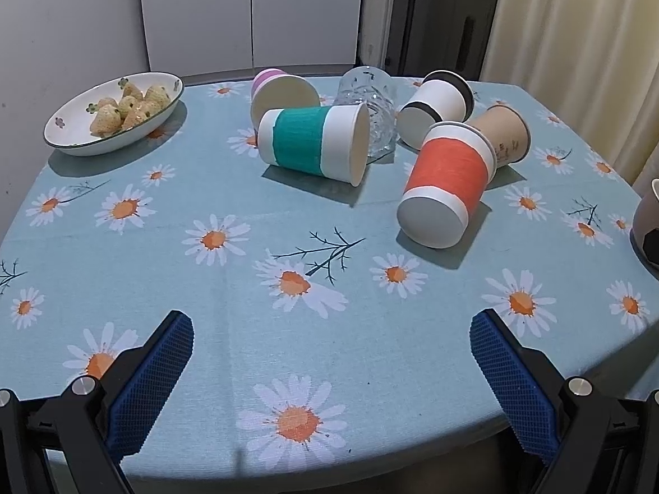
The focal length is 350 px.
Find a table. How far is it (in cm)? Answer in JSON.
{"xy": [220, 281], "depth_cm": 23.8}
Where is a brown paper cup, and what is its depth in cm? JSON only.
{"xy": [506, 135], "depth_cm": 31.9}
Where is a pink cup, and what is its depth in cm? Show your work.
Position in the image: (276, 96)
Edge pixels: (250, 108), (306, 80)
Apparent size = √((306 - 250)² + (108 - 80)²) = 63 px
Real size ≈ 6.4 cm
Distance from the camera = focal length × real size / apparent size = 350 × 6.4 / 63 = 35.6 cm
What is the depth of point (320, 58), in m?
1.56
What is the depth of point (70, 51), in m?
0.70
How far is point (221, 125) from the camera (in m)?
0.40
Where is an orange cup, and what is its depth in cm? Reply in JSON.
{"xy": [447, 191], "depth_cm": 23.9}
